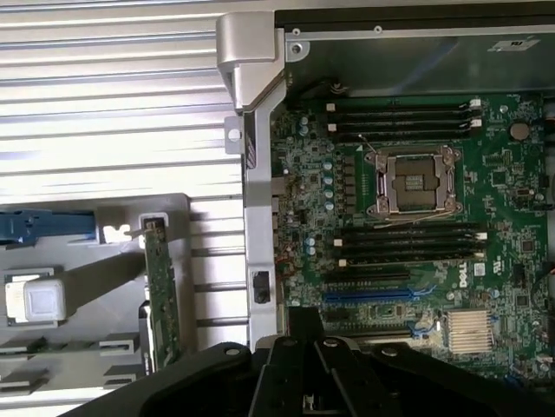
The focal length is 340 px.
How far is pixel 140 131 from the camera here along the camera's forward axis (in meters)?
0.378

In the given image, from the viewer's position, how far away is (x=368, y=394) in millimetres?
80

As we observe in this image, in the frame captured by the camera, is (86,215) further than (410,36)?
Yes

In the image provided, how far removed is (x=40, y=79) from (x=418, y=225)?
44.1cm

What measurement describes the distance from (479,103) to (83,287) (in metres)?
0.397

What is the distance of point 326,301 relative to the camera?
35.7 cm

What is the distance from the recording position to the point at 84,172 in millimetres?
378

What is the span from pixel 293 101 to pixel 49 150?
275 mm

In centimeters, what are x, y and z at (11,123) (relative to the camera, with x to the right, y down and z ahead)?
(-29.6, -9.8, 37.7)

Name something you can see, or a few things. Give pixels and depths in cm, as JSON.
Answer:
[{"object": "motherboard", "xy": [408, 218], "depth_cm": 35.6}, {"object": "GPU", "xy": [162, 295], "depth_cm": 32.8}]

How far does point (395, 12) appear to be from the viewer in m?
0.207

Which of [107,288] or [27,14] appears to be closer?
[107,288]

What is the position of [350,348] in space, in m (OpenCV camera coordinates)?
(0.024, 0.045, 0.113)

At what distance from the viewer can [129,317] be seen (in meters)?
0.374

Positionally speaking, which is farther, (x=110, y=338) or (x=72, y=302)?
(x=110, y=338)

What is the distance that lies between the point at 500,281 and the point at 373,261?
0.140 m

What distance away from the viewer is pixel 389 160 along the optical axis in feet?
1.156

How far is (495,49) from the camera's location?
25.3 cm
